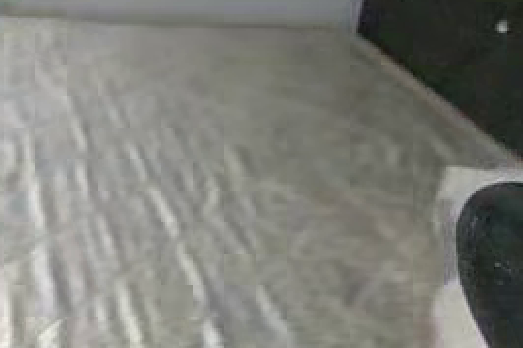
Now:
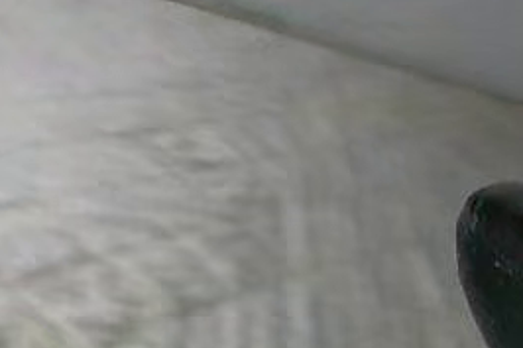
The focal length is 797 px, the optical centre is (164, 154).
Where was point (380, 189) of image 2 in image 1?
[119, 140]
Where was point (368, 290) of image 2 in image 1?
[114, 235]
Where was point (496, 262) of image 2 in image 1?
on the gripper
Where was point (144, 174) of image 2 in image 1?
out of view
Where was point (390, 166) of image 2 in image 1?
[127, 115]
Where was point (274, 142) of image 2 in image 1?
[10, 122]
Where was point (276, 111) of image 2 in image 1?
[10, 92]
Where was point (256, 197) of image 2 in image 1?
out of view
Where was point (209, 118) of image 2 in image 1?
out of view
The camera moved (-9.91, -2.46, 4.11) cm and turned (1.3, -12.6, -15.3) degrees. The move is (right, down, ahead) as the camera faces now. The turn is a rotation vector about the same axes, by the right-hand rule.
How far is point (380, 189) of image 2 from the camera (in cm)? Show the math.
Same point in image 1: (119, 140)
Lens distortion: small
Corrected for the turn = (119, 140) rotated by (-1.3, 12.6, 15.3) degrees = (296, 170)
Shift in x = 296 - 380 = -84 px
Pixels from centre = 296 - 164 = 132 px
Depth = (focal length · move right - pixels from centre · move ahead) / shift = (797 · (-9.91) - 132 · 4.11) / (-84) = (-7898.27 - 542.52) / (-84) = -8440.79 / (-84) = 100.5 cm
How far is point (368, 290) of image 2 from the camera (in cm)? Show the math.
Same point in image 1: (114, 235)
Lens distortion: small
Corrected for the turn = (114, 235) rotated by (-1.3, 12.6, 15.3) degrees = (266, 261)
Shift in x = 266 - 368 = -102 px
Pixels from centre = 266 - 164 = 102 px
Depth = (focal length · move right - pixels from centre · move ahead) / shift = (797 · (-9.91) - 102 · 4.11) / (-102) = (-7898.27 - 419.22) / (-102) = -8317.49 / (-102) = 81.5 cm
